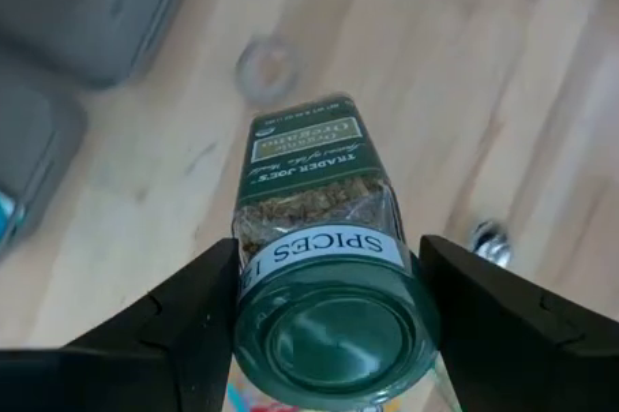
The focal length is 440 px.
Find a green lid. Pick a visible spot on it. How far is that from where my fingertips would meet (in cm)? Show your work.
Where the fingertips would meet: at (326, 252), depth ≈ 11.0 cm
Green lid: at (338, 322), depth ≈ 8.5 cm
Ahead = object depth − fingertip depth = 8.5 − 11.0 = -2.5 cm
Right of the fingertips ≈ 0.0 cm
Down from the fingertips ≈ 0.9 cm
Straight-line distance = √(ahead² + right² + down²) = √((-2.5)² + 0.0² + 0.9²) = 2.7 cm
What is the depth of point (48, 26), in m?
0.31
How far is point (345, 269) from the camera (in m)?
0.08
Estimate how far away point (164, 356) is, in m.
0.06
